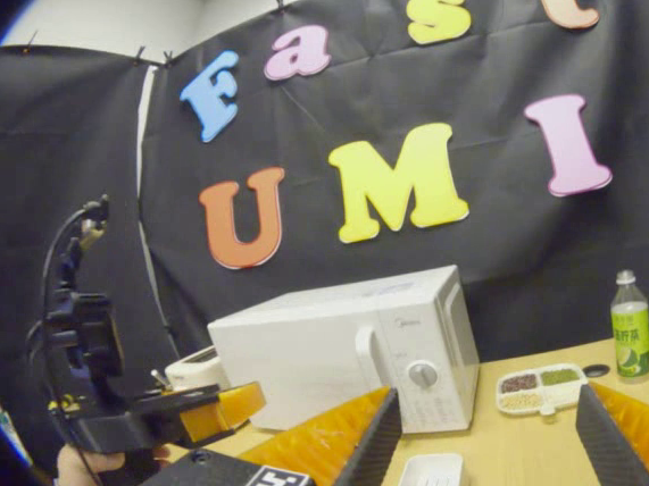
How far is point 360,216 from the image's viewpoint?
3.179ft

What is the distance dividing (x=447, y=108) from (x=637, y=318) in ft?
2.457

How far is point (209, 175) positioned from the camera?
3.778ft

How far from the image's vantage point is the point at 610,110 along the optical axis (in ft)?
2.091

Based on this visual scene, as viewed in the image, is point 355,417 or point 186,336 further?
point 186,336

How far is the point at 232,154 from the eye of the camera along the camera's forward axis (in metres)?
1.127

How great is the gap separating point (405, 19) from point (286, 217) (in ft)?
2.521

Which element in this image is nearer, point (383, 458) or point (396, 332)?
point (383, 458)

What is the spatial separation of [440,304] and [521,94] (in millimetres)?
685

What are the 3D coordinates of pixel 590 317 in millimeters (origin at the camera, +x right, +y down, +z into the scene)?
(633, 216, 698)

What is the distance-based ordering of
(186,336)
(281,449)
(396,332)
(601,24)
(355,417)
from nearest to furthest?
(281,449)
(355,417)
(396,332)
(601,24)
(186,336)

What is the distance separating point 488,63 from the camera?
813mm

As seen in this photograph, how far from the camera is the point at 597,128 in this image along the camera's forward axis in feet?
2.169

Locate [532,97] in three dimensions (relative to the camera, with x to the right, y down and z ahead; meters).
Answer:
(0.495, -0.442, 0.756)

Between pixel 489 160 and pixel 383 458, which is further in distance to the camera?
pixel 489 160

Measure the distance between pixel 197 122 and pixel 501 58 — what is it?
99.8cm

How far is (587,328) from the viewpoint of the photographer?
0.701 m

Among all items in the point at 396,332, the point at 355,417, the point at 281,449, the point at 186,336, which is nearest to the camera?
the point at 281,449

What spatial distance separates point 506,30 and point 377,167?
59.1 cm

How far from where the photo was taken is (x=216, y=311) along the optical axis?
3.760 ft

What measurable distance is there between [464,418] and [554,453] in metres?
0.157

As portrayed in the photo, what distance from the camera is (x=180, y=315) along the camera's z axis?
3.912 feet

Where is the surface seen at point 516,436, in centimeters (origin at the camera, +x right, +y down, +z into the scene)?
(24.6, 32.6, 40.5)
